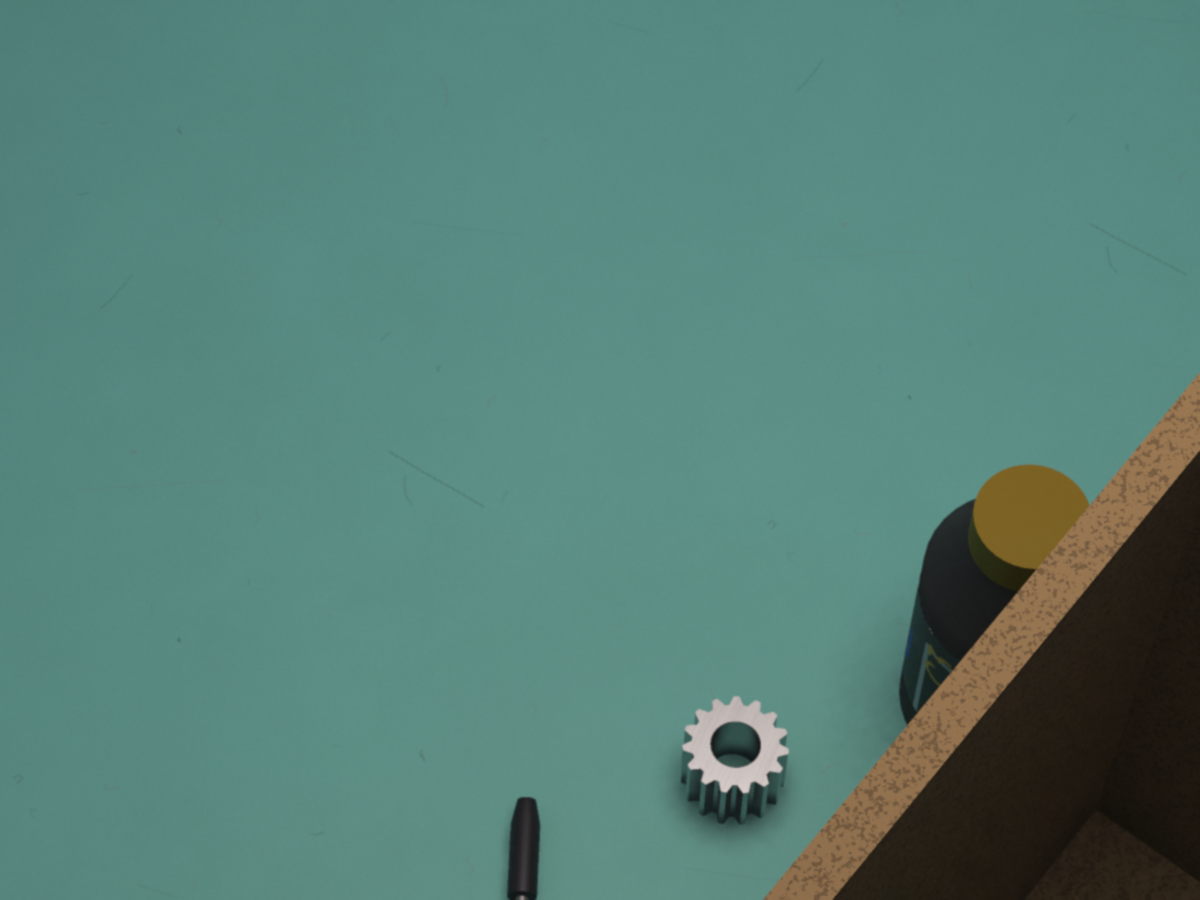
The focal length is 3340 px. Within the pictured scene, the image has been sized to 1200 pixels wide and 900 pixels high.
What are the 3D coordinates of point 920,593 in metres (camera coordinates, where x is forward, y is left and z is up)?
(0.879, -0.084, -0.038)

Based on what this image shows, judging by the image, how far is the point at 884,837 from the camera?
0.679 m

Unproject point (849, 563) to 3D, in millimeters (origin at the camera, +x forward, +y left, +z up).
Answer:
(957, -71, -32)

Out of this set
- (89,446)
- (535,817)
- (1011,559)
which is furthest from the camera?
(89,446)

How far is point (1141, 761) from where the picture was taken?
0.877 m

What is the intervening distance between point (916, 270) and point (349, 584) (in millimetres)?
198

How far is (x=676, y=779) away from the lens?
0.923 metres

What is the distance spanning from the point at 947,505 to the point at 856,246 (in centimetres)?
9.2

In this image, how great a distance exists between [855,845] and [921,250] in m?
0.364

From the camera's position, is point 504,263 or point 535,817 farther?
point 504,263

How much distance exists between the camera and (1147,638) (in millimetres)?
816

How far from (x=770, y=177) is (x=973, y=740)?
0.355 m

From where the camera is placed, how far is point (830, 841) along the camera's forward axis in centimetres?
67.7

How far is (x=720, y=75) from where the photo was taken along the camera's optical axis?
40.98 inches

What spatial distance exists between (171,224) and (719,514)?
192mm

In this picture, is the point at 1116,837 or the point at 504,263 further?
the point at 504,263

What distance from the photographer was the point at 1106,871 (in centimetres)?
90.7

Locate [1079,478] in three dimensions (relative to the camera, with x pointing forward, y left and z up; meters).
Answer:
(0.971, -0.139, -0.008)

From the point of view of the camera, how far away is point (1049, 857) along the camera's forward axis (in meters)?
0.895

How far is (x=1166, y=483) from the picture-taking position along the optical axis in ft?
2.358

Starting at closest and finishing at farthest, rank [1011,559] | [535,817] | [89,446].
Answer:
[1011,559] → [535,817] → [89,446]

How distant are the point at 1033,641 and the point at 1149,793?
0.202 m
